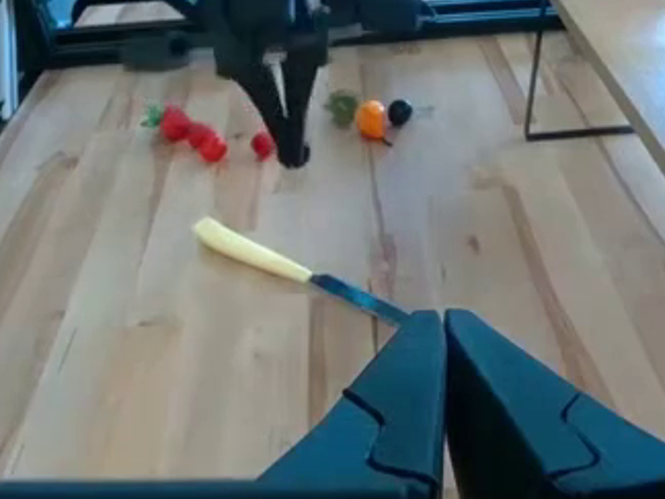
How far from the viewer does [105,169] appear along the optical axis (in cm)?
63.1

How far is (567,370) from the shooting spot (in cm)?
41.3

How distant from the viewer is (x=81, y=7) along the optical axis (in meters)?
0.85

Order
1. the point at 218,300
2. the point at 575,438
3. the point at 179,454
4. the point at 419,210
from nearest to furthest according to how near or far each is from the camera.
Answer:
1. the point at 575,438
2. the point at 179,454
3. the point at 218,300
4. the point at 419,210

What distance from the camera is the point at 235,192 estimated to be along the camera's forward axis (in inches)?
23.08

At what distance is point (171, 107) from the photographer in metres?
0.66

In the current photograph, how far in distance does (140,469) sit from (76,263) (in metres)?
0.20

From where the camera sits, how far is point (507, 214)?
1.743 feet

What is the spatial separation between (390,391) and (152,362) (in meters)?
0.40

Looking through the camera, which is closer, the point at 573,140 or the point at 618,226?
the point at 618,226

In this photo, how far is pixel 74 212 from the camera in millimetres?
586

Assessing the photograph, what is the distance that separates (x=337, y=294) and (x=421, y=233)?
0.09 m

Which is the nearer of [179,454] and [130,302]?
[179,454]

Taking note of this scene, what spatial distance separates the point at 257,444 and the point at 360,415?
0.34 metres

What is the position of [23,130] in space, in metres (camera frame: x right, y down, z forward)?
(-0.309, -0.120, 0.696)

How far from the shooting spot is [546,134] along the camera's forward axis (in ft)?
2.00

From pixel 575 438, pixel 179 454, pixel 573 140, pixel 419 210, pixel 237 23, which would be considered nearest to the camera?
pixel 575 438

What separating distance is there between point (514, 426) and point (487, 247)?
0.45m

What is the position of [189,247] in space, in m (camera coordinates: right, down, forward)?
(-0.111, -0.002, 0.537)

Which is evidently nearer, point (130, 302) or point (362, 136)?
point (130, 302)

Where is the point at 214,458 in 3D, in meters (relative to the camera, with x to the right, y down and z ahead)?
(-0.067, 0.120, 0.394)

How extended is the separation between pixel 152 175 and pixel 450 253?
0.932ft

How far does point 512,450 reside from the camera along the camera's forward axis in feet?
0.23
